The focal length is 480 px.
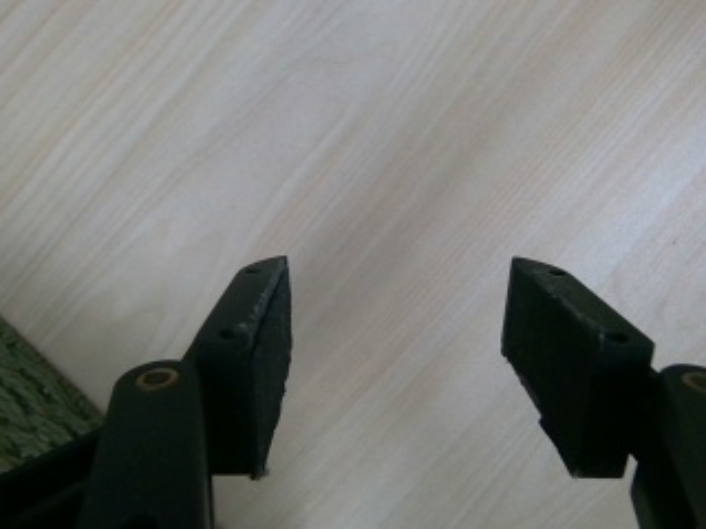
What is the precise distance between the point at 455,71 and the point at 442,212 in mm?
57

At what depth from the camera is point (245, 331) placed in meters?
0.076

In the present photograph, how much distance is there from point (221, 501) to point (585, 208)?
196mm

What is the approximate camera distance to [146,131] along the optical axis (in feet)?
0.661

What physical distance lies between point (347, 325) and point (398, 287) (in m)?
0.026

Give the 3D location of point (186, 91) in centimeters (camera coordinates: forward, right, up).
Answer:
(19.9, -6.9, 7.2)

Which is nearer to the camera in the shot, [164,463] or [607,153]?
[164,463]

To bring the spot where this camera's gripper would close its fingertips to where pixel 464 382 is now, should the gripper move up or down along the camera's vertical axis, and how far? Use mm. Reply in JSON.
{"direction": "down", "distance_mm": 41}

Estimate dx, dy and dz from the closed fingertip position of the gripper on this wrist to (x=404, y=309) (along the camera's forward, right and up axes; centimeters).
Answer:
(8.3, 1.1, -1.1)

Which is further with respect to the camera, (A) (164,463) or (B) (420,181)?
(B) (420,181)

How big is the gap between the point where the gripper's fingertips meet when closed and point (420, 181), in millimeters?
92

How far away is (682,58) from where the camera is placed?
186 millimetres

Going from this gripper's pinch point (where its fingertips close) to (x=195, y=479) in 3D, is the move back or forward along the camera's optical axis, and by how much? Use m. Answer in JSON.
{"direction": "back", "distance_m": 0.062}

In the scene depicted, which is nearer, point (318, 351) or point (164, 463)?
point (164, 463)

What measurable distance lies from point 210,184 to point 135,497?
0.544 feet

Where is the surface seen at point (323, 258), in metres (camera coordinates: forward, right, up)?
(0.198, -0.012, 0.002)

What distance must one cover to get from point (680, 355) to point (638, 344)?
15.3 centimetres

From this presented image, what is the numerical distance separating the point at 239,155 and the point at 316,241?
0.158 feet

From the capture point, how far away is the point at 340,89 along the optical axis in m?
0.195

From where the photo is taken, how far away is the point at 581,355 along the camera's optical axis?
0.245 feet

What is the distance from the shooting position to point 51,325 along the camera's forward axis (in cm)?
20.8

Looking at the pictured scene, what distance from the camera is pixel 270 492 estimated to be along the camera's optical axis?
0.204 m

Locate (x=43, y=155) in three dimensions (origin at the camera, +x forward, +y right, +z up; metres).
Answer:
(0.205, -0.133, 0.047)

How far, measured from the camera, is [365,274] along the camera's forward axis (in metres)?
0.197

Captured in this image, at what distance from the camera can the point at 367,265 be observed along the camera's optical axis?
197 mm
